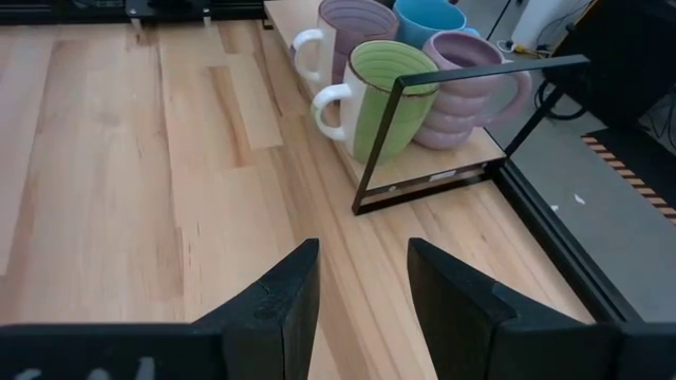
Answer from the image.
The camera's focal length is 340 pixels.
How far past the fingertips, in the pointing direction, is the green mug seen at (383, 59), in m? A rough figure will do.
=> about 0.26m
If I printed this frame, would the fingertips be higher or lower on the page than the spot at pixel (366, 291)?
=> higher
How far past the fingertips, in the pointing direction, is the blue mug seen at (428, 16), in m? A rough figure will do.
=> about 0.37m
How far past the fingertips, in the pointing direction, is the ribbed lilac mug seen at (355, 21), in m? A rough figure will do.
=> about 0.31m
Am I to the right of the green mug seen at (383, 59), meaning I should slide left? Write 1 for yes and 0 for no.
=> 0
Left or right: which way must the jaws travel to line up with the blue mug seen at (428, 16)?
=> right
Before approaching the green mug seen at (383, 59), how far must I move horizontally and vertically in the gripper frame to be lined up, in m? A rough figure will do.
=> right by 0.04m, then up by 0.06m
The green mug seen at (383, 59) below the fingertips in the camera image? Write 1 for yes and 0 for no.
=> 0
